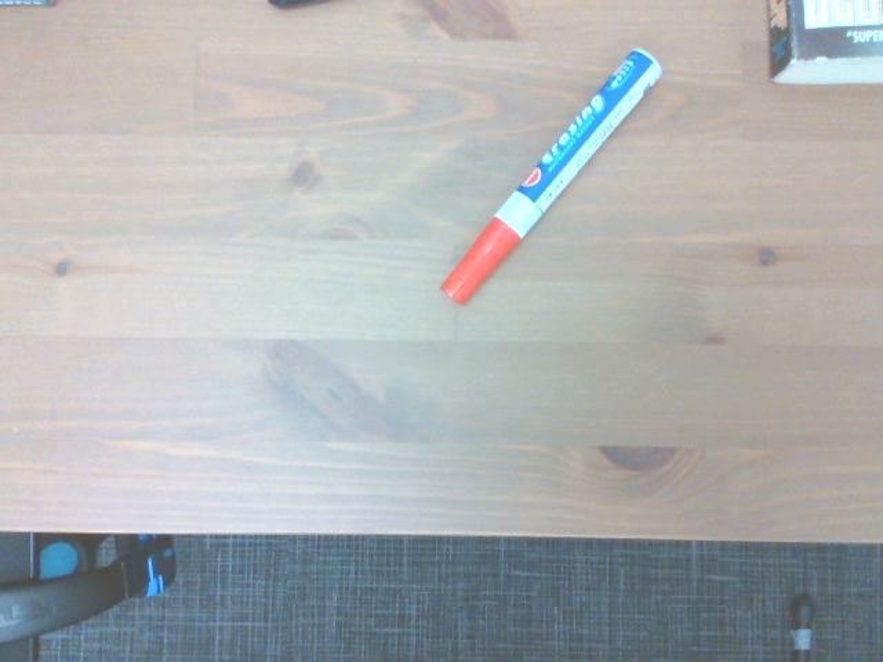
[request] Give me a length estimate for the marker.
[reply] Approximately 13.2 cm
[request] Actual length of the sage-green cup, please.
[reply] Not in frame
